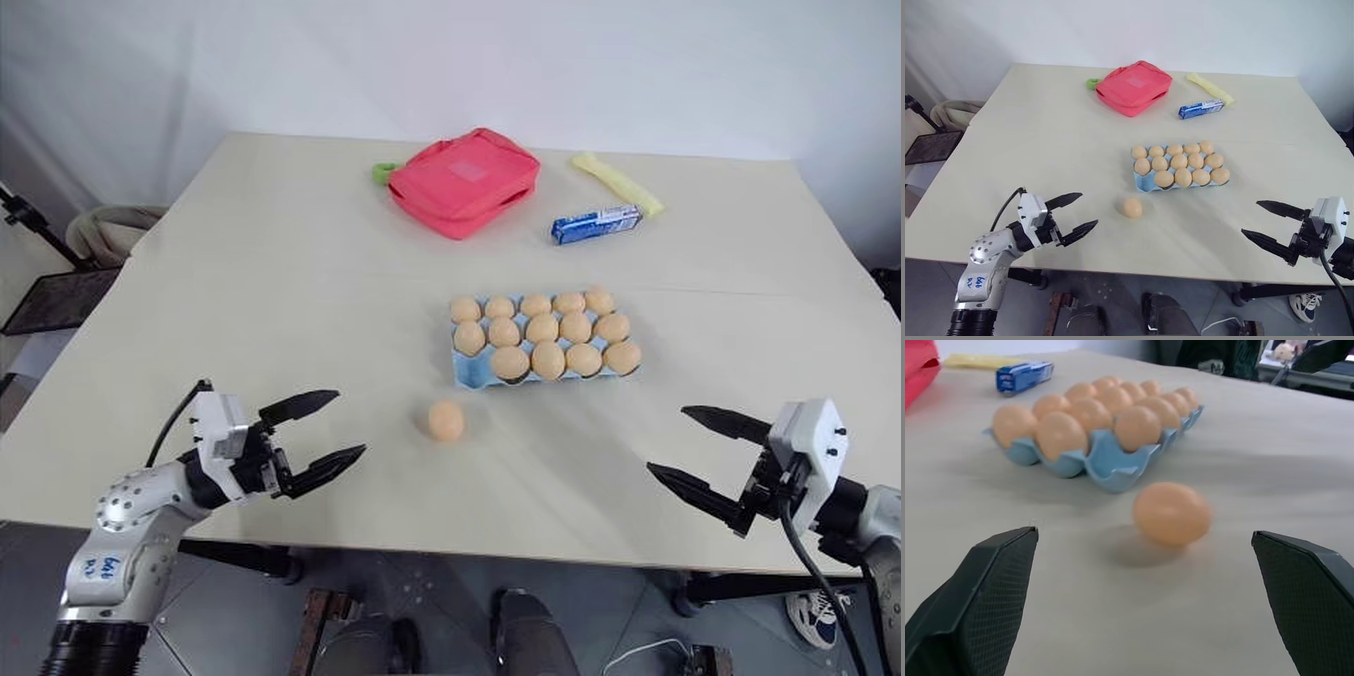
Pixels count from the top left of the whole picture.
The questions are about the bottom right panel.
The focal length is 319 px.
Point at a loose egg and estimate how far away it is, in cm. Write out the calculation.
Pixel: (1172, 513)
Edges: (1133, 506), (1210, 522)
Size in pixels = √((1210 - 1133)² + (522 - 506)²) = 79 px
Real size ≈ 5.0 cm
Distance from the camera = focal length × real size / size in pixels = 319 × 5.0 / 79 = 20.2 cm
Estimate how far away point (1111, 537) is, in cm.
21.1
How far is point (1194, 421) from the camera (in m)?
0.393
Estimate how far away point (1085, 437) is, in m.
0.263
